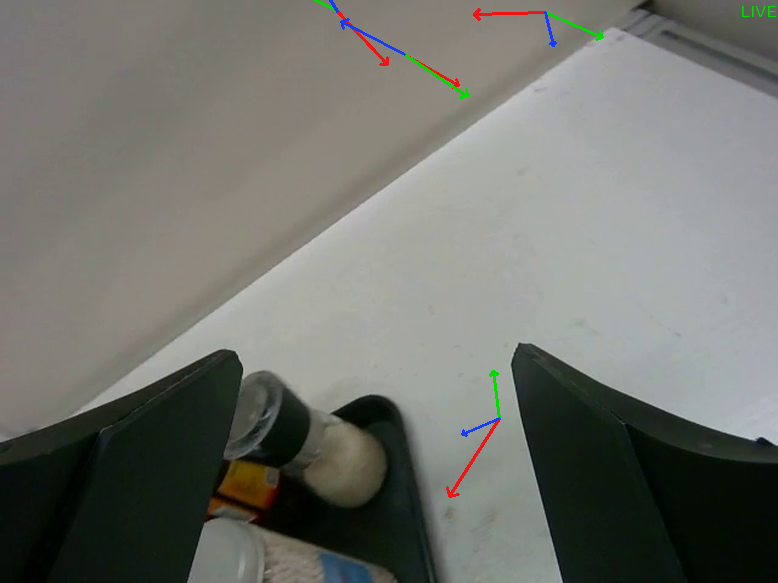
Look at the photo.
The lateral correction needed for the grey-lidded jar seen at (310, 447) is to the left.
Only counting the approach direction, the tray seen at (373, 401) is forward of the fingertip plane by 4 in.
